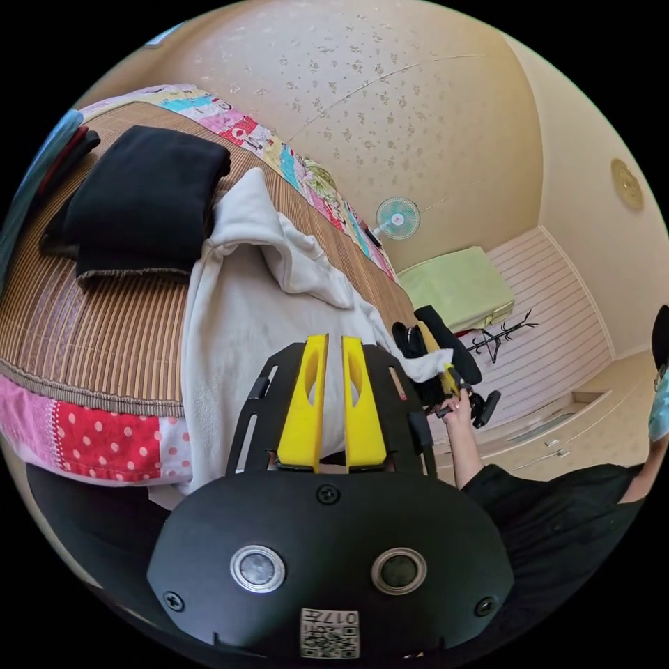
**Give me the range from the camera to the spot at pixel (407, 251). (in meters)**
approx. 2.15 metres

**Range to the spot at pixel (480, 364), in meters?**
approx. 2.16 metres

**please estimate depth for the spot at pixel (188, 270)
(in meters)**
approx. 0.19 metres

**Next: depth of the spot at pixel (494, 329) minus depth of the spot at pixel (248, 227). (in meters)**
approx. 1.86 metres

